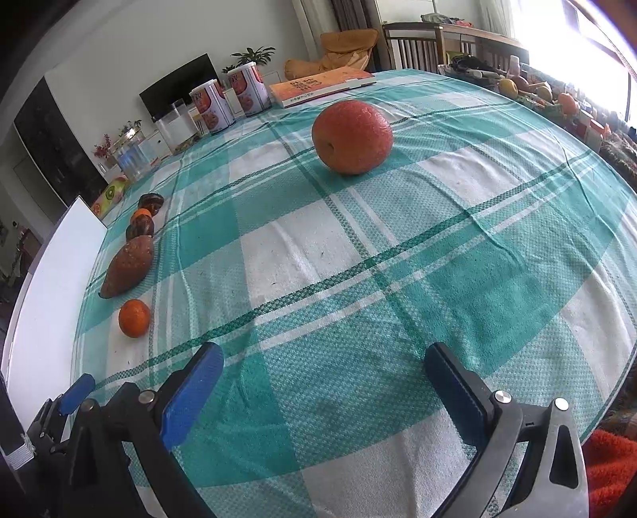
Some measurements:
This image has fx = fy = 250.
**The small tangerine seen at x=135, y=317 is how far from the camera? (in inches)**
Approximately 6.0 in

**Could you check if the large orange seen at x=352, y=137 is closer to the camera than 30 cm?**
Yep

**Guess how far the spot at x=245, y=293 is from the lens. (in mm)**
Approximately 160 mm

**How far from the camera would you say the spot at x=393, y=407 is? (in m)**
Approximately 0.101 m

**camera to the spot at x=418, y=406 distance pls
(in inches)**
Approximately 3.8 in

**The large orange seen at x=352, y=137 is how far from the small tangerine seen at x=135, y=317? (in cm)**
Approximately 22.5 cm

